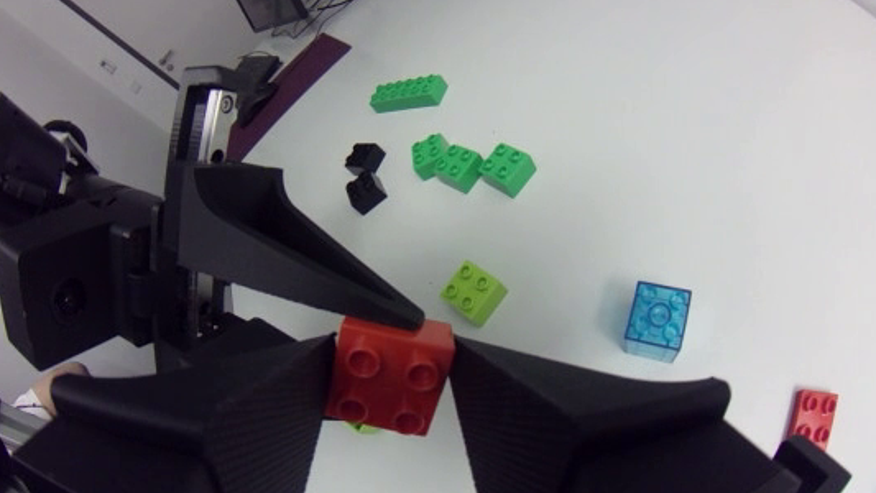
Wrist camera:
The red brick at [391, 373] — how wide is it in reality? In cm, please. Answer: around 3.1 cm
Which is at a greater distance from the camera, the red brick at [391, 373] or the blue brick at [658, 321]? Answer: the blue brick
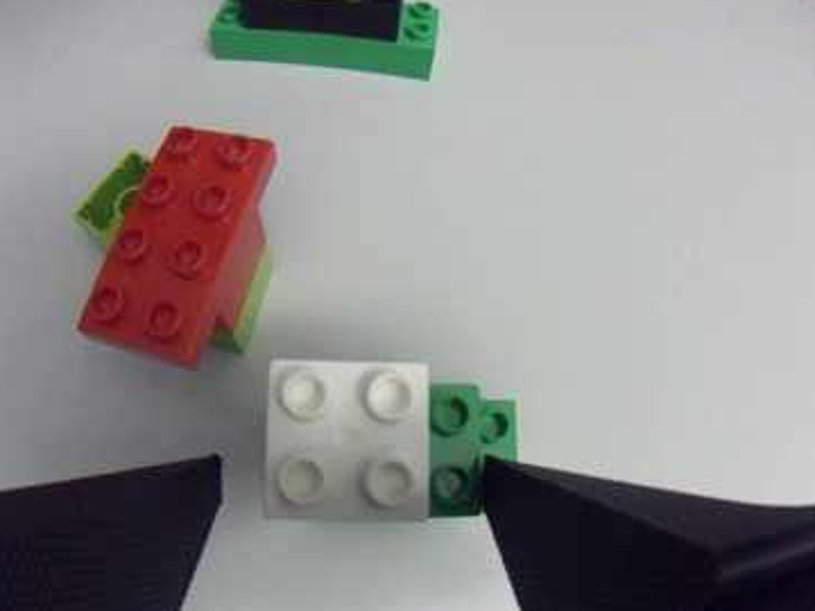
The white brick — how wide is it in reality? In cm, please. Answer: around 3.2 cm
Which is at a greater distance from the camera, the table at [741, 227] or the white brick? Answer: the table
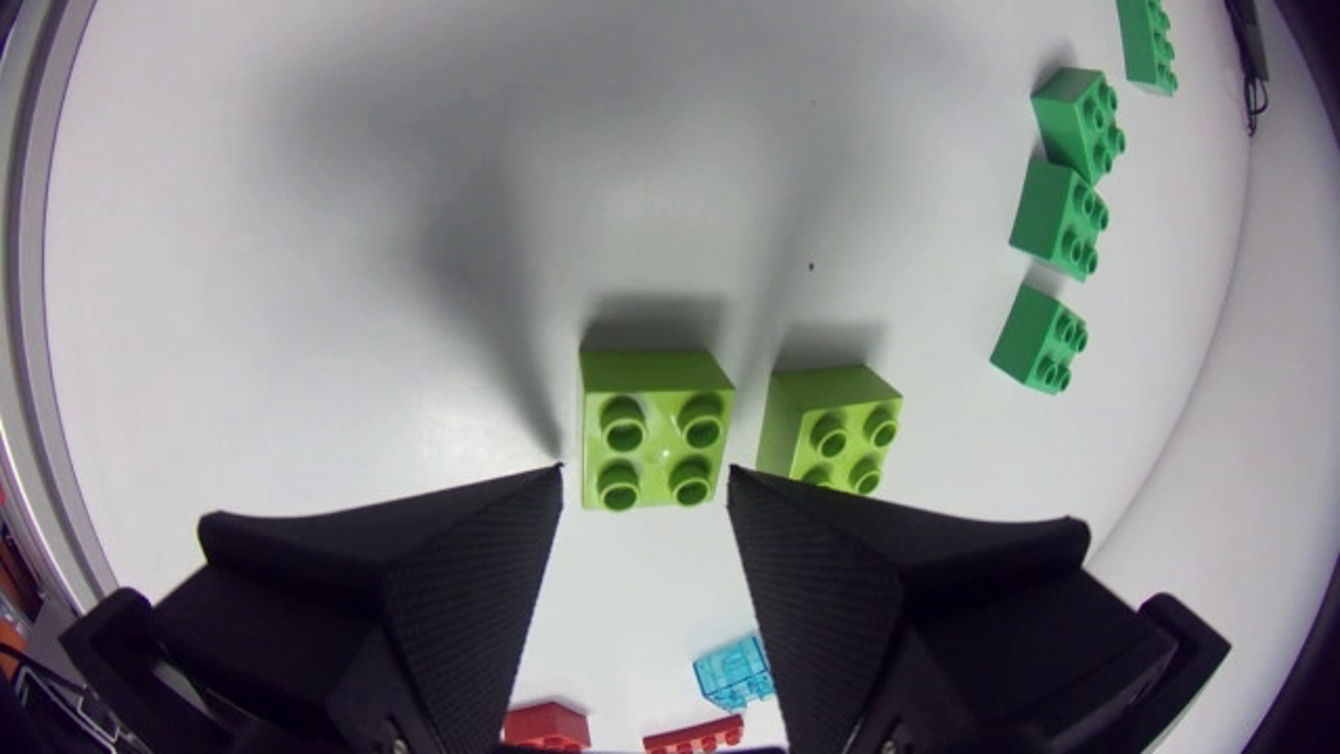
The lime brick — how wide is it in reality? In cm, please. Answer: around 2.9 cm
